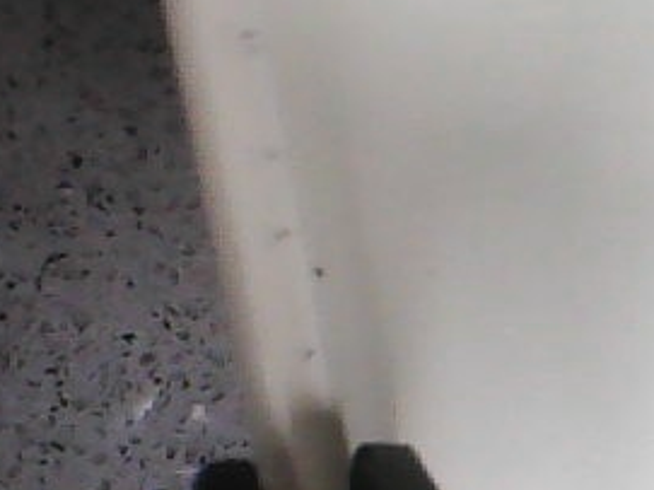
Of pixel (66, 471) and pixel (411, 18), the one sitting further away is pixel (66, 471).
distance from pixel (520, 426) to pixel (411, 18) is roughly 52 millimeters
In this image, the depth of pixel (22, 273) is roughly 209 millimeters.
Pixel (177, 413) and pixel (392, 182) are 86 millimeters apart.
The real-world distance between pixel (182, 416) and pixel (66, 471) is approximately 22 millimeters.
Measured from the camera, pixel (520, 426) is 147 millimeters away.
